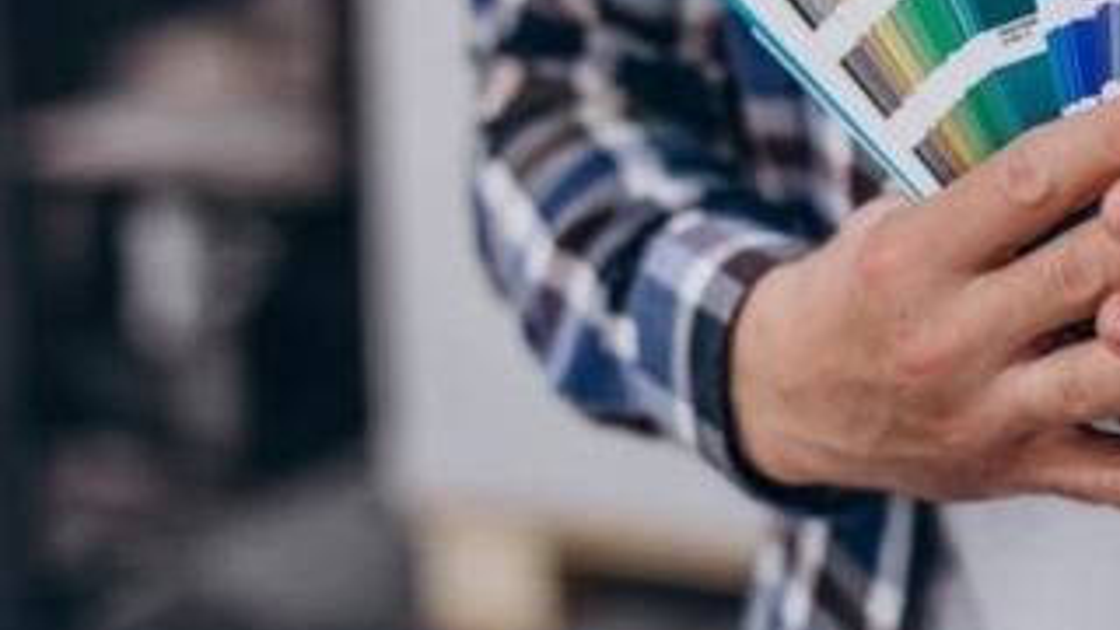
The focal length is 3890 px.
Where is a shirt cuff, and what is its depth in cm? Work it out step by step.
Position in the image: (701, 344)
Edge pixels: (677, 218), (771, 509)
Size in the image = √((771 - 677)² + (509 - 218)²) = 306 px
True size ≈ 8.5 cm
Depth = focal length × true size / size in the image = 3890 × 8.5 / 306 = 108.1 cm
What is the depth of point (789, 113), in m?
1.135
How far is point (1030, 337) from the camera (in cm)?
93.2
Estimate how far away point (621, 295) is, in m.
1.125
